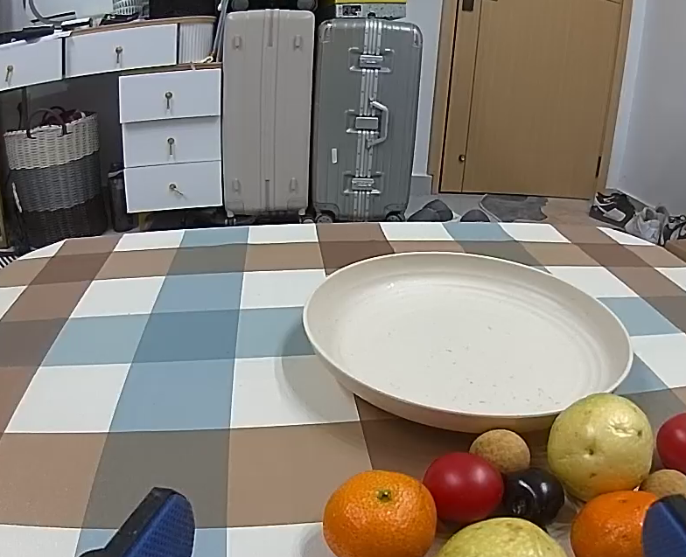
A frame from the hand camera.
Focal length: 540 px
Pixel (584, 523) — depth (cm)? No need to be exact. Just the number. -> 17
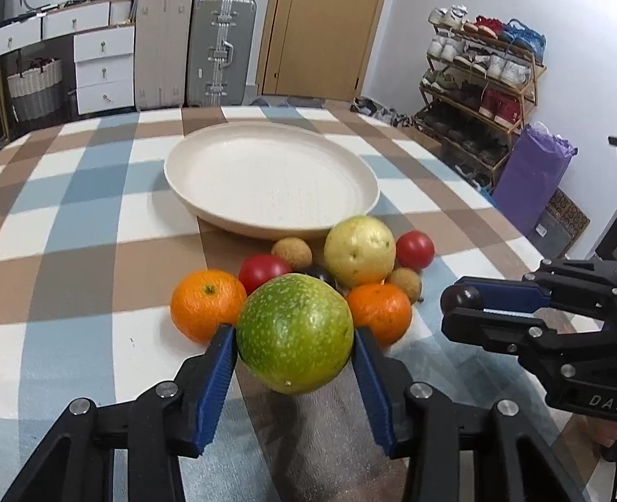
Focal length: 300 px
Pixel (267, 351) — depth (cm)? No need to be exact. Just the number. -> 10
